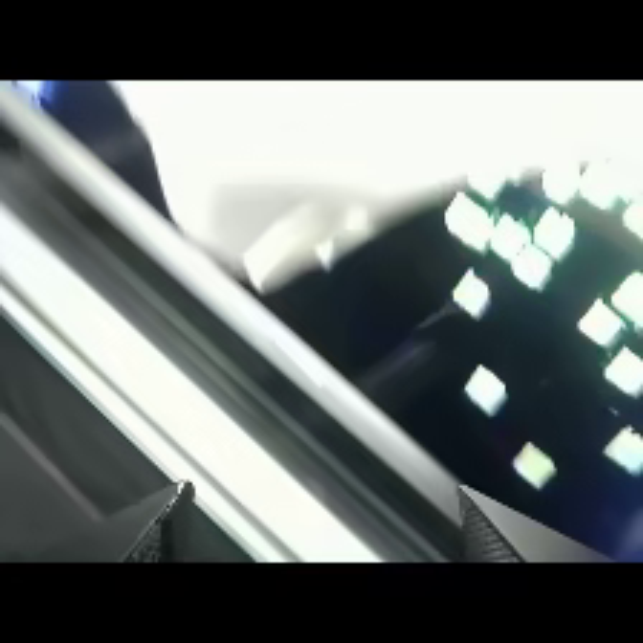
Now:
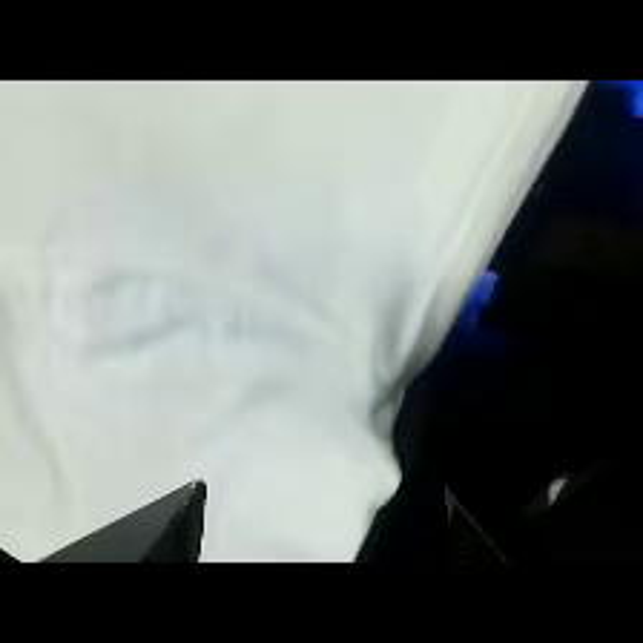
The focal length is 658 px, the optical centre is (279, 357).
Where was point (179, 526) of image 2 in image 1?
on the gripper
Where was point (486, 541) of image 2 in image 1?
on the gripper
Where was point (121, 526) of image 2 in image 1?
on the gripper
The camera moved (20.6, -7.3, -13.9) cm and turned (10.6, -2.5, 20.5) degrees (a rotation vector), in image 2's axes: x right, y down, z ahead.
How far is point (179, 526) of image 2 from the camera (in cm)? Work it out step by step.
Same point in image 1: it moves with the camera, so can't triangulate
Depth by eye ≈ 14.2 cm
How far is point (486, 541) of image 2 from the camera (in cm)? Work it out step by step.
Same point in image 1: it moves with the camera, so can't triangulate
Depth by eye ≈ 13.5 cm
